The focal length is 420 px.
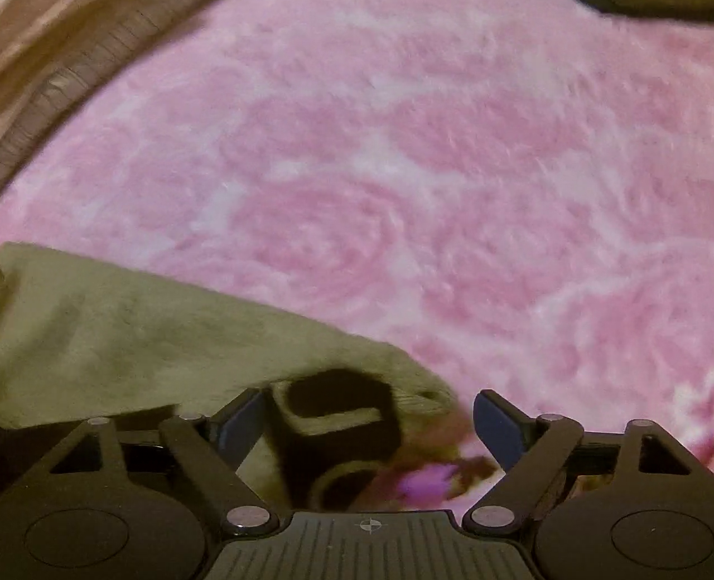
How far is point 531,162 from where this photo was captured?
27.1 cm

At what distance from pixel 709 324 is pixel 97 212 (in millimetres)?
489

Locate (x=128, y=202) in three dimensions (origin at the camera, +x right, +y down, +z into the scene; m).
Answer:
(-0.200, -0.077, 0.317)

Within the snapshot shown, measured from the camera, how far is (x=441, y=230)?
0.266 m

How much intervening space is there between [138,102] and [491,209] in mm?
392

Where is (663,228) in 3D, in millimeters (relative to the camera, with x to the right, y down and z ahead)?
(209, -43, 224)

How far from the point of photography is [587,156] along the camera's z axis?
26.2 centimetres

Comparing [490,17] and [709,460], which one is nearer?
[709,460]

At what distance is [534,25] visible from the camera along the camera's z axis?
0.331m

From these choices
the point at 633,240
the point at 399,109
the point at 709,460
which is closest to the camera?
the point at 709,460

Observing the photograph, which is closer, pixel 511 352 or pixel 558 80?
pixel 511 352

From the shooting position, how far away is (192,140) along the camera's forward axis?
33.2 cm

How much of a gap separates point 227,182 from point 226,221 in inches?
1.40

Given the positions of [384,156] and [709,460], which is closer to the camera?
[709,460]

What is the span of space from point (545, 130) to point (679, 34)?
0.285m

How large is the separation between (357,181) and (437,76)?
136 millimetres

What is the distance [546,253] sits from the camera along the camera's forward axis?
0.239 m

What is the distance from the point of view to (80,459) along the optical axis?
2.78 inches

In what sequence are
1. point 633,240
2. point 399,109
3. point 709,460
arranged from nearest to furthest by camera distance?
point 709,460 → point 633,240 → point 399,109

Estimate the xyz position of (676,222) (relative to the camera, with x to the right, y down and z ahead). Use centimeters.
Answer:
(22.3, -4.9, 22.3)

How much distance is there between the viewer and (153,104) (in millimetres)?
375

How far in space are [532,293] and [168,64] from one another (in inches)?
18.31

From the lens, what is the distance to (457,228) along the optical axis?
0.263m
